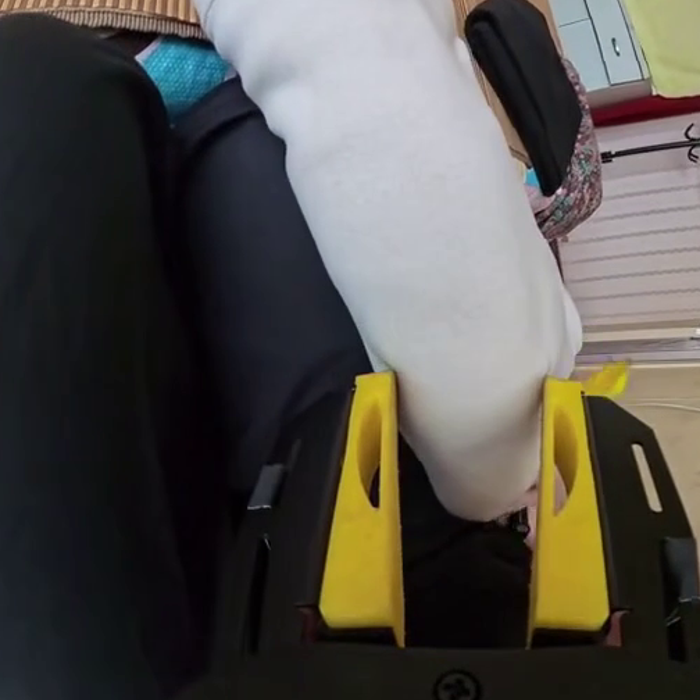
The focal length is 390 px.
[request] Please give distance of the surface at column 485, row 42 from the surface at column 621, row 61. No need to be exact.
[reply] 7ft
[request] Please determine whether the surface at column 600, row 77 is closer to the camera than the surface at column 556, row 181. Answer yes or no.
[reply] no
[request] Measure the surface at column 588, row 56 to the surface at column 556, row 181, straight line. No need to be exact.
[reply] 7ft
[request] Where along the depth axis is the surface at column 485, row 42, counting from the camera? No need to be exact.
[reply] 2ft
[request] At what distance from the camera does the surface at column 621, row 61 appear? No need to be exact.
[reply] 6ft
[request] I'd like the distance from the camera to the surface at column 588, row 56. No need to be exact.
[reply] 6ft
